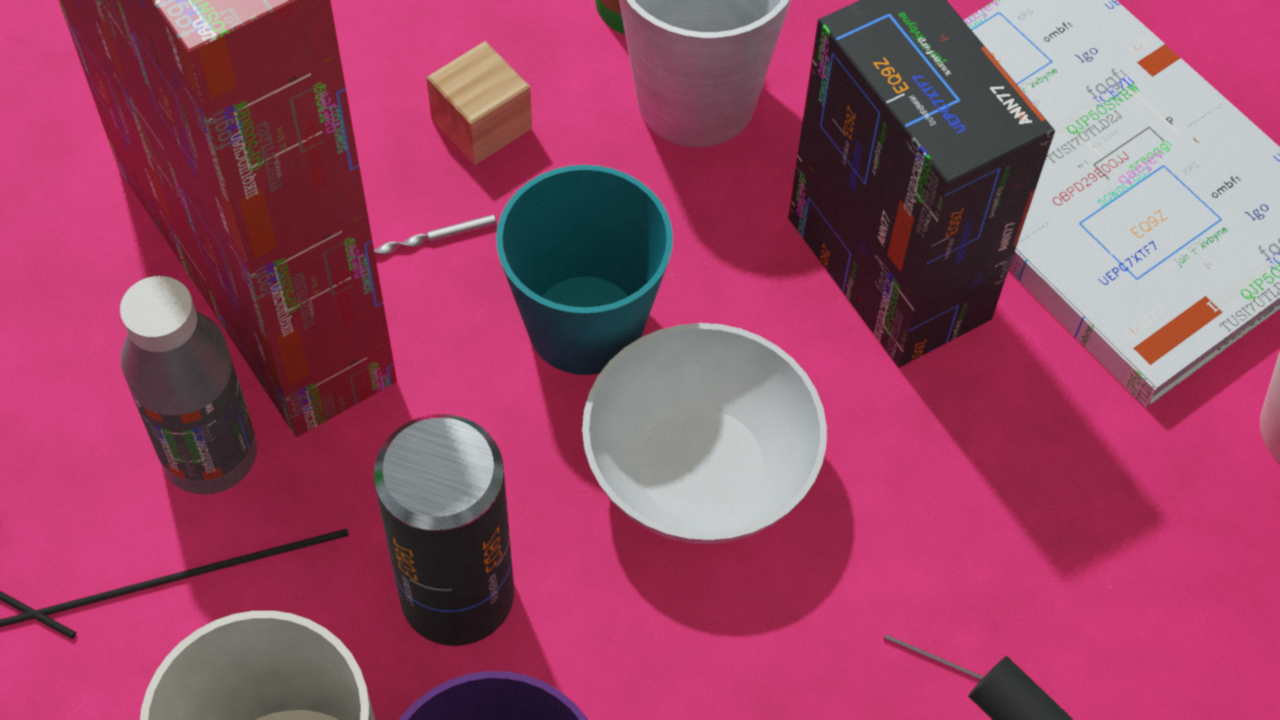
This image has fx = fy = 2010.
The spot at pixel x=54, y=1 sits 110.3 cm from the camera.
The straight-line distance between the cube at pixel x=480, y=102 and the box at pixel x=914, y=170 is 25.4 cm.
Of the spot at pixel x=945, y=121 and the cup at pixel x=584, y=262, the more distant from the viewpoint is the cup at pixel x=584, y=262.
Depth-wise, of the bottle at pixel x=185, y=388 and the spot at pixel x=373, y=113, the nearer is the bottle at pixel x=185, y=388.
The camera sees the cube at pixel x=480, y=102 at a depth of 102.8 cm.
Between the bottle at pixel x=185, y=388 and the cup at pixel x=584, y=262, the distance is 22.6 cm.
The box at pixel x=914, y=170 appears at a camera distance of 88.2 cm.
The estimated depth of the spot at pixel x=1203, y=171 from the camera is 103.8 cm.
